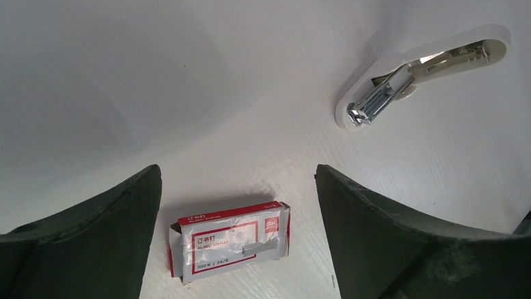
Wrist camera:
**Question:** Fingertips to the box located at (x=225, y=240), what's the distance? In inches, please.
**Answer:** 2.1 inches.

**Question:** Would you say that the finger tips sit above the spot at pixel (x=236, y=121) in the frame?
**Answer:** No.

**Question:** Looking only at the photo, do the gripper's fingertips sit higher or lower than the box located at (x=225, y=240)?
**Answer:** Higher.

